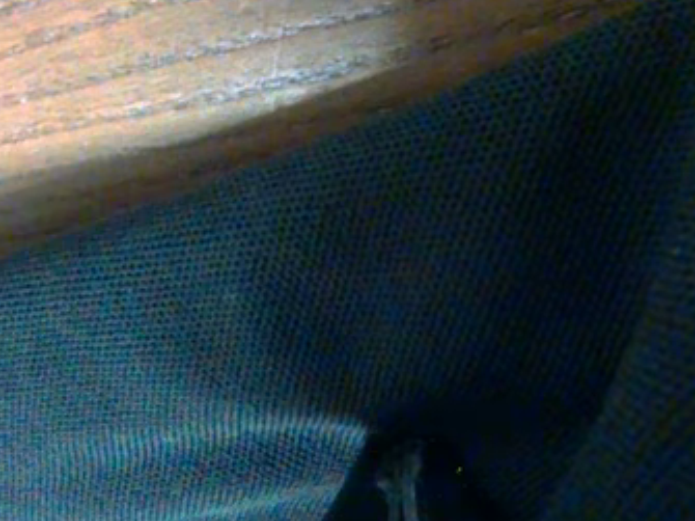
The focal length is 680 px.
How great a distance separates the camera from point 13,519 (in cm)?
12.2

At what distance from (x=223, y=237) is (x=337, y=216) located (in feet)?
0.05

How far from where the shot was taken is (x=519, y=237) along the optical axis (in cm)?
7.3

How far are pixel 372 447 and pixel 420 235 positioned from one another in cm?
3.0

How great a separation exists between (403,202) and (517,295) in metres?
0.02

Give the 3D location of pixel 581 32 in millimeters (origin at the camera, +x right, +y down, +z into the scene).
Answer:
(23, -22, 64)

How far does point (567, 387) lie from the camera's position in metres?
0.08

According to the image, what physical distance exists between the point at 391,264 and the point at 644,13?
0.124 feet

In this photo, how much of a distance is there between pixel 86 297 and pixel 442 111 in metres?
0.06

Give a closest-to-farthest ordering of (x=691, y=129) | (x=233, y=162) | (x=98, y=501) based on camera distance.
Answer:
(x=691, y=129) → (x=233, y=162) → (x=98, y=501)

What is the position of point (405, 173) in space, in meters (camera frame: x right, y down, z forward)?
(0.007, -0.010, 0.074)

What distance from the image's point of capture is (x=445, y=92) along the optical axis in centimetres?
7.1

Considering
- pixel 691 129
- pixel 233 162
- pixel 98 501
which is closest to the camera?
pixel 691 129

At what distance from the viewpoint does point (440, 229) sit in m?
0.07

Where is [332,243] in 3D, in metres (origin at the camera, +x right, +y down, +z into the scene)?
(-0.002, -0.002, 0.080)

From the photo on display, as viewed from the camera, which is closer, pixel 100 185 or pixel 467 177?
pixel 467 177

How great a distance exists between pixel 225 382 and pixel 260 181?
2.9 centimetres

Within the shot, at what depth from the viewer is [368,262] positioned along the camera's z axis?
0.08 meters

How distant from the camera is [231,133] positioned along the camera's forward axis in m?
0.08

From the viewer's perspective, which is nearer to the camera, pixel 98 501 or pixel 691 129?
pixel 691 129

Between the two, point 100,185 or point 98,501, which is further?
point 98,501

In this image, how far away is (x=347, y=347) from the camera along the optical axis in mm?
85

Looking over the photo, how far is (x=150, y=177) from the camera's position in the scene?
0.295ft
